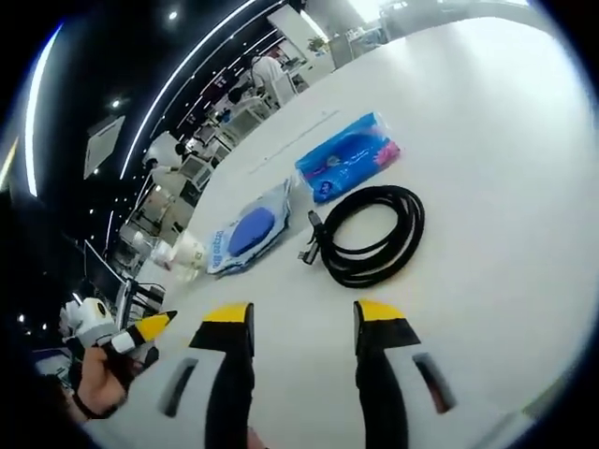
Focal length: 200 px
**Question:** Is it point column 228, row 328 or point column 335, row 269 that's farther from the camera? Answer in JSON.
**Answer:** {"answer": "point column 335, row 269"}

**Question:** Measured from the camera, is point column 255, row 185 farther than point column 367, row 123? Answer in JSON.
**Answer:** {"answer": true}

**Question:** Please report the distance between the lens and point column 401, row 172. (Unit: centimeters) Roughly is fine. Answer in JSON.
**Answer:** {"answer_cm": 20}

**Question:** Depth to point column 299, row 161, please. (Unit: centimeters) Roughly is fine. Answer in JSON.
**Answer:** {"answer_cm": 27}

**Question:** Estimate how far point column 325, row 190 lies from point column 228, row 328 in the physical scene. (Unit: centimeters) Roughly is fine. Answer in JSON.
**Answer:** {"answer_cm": 20}

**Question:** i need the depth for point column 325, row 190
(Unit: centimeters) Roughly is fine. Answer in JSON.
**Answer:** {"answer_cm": 25}

